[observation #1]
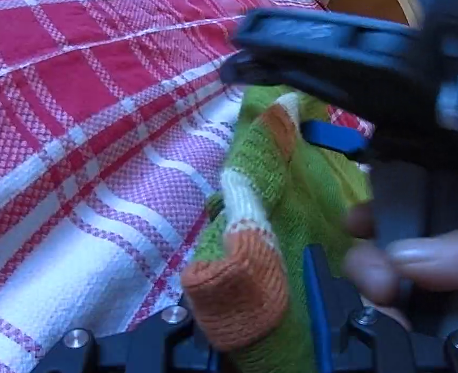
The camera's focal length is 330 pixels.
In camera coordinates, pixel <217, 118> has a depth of 19.1 cm.
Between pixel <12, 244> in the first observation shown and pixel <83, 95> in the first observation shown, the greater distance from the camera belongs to pixel <83, 95> in the first observation shown.
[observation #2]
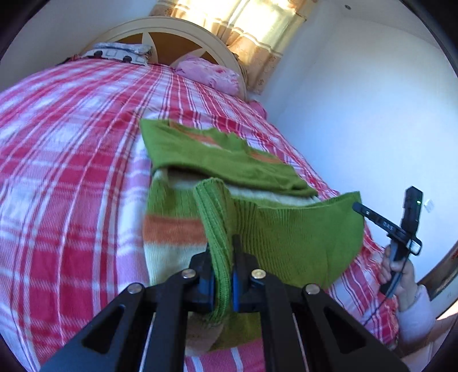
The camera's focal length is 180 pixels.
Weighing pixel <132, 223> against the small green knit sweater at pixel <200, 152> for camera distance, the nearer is pixel <132, 223>.
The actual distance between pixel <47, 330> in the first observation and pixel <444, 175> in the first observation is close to 15.5 cm.
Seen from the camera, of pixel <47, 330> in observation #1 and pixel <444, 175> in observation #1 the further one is pixel <444, 175> in observation #1.
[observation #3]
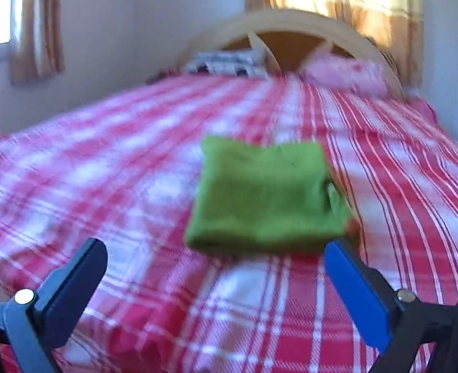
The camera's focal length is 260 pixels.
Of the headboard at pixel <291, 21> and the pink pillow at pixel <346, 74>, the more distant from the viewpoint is the headboard.
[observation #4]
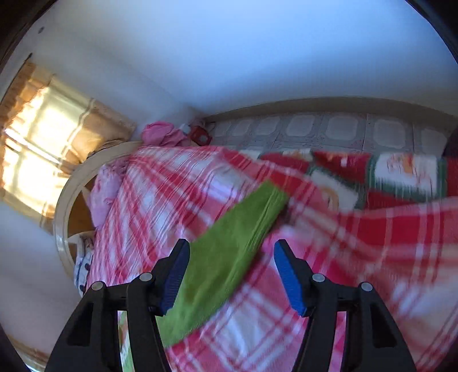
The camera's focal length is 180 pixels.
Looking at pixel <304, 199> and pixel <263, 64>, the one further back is pixel <263, 64>.
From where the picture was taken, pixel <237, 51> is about 76.2 cm away.
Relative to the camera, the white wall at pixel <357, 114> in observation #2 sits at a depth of 116.2 cm.
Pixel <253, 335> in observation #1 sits 7.4 cm from the camera.
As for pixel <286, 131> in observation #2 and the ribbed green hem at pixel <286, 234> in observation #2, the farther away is pixel <286, 131> in observation #2.
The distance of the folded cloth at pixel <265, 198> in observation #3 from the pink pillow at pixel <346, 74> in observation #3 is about 145.4 cm.
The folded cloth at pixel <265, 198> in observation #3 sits 30.8 cm from the camera.
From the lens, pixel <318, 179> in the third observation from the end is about 67.8 cm away.
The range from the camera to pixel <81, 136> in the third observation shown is 56.8 cm.
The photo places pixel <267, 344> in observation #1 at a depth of 7.7 cm.
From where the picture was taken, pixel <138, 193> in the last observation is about 68.4 cm away.
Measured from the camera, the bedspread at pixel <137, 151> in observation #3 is 49.4 cm away.
